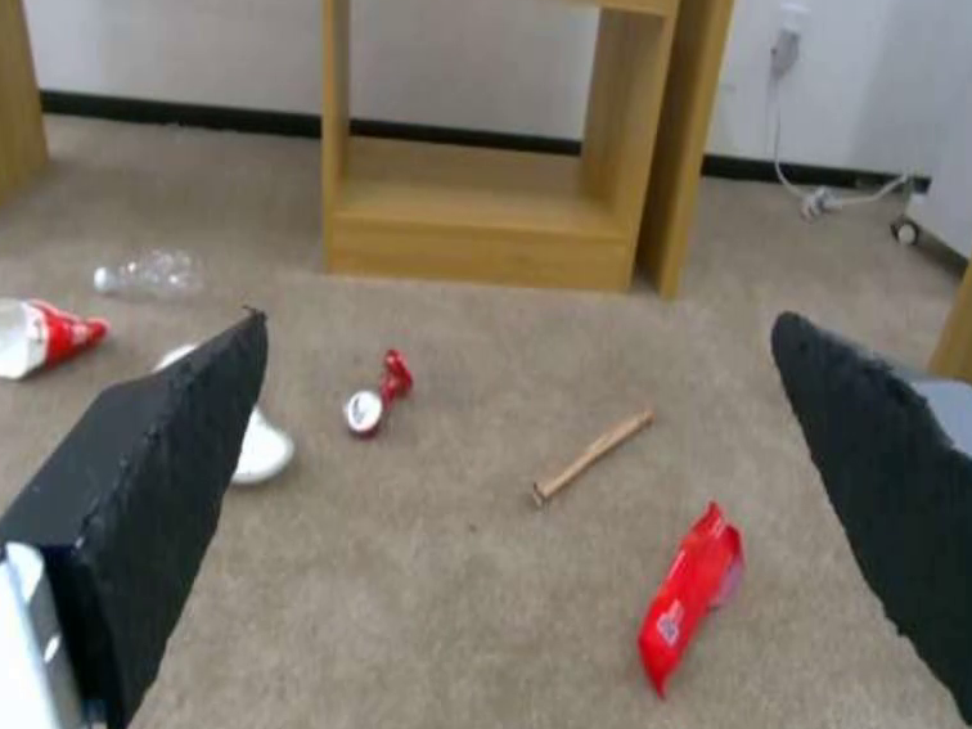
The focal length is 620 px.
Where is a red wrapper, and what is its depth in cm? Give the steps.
Location: (691, 589)
Opposite edges: (661, 586), (710, 612)
Size in pixels = √((710 - 661)² + (612 - 586)²) = 55 px
Physical size ≈ 5.7 cm
Distance from the camera = focal length · physical size / size in pixels = 620 · 5.7 / 55 = 64.3 cm
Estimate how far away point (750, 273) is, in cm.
135.6
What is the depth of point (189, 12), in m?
1.55
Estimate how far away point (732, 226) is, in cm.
155.0
